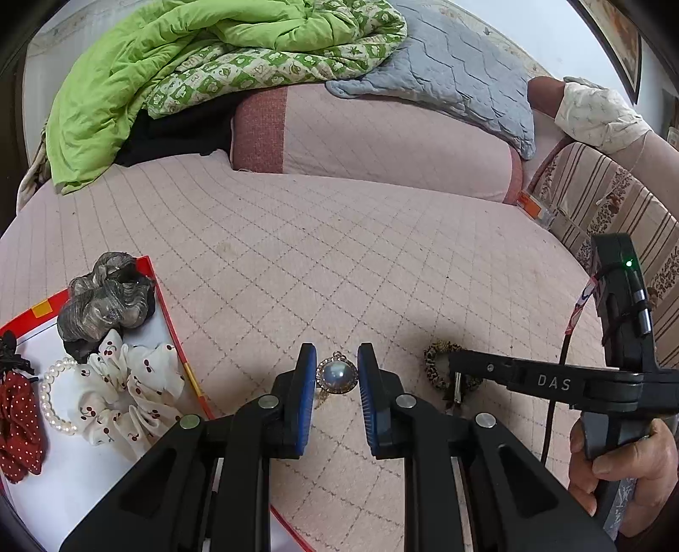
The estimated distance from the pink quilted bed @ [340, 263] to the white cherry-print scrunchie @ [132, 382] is 0.230 metres.
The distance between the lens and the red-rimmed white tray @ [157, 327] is 0.175 metres.
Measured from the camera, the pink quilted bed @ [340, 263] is 0.288 metres away.
